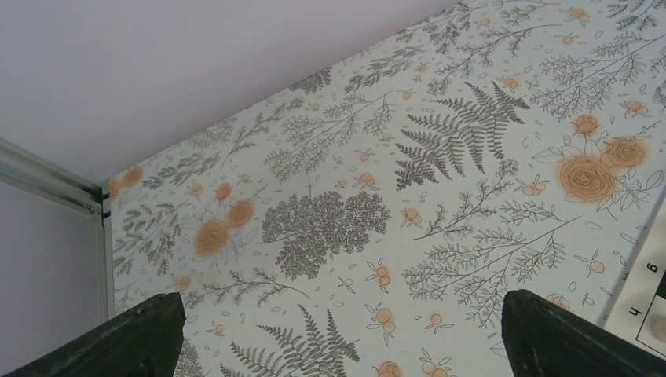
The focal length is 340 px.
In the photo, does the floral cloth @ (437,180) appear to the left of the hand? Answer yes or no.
No

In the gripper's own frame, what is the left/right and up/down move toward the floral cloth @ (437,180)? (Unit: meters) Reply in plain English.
Move 0.095 m right and 0.060 m down.

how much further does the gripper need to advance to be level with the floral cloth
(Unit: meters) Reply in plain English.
Around 0.229 m forward.

